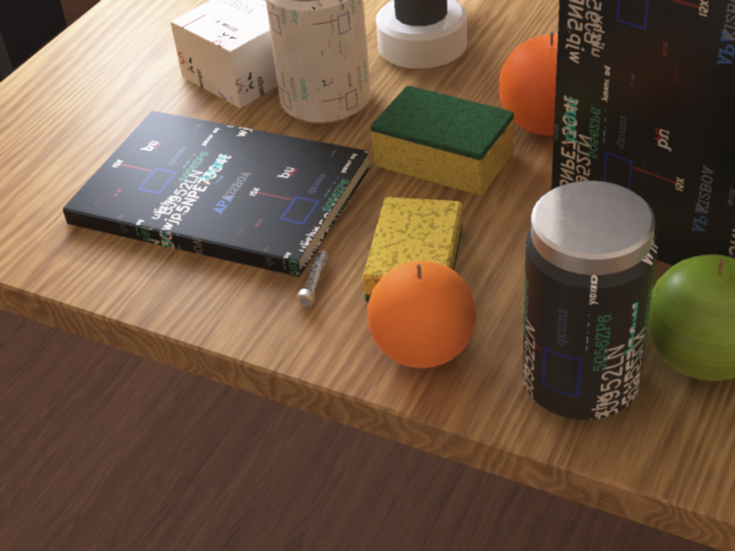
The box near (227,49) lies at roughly 93.0 cm from the camera.
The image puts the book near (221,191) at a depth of 85.9 cm.
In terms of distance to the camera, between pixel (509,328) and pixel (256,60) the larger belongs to pixel (256,60).
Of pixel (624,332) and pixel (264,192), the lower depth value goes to pixel (624,332).
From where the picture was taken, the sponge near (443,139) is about 84.5 cm away.
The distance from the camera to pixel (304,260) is 81.2 cm.
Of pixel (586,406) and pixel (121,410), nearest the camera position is pixel (586,406).
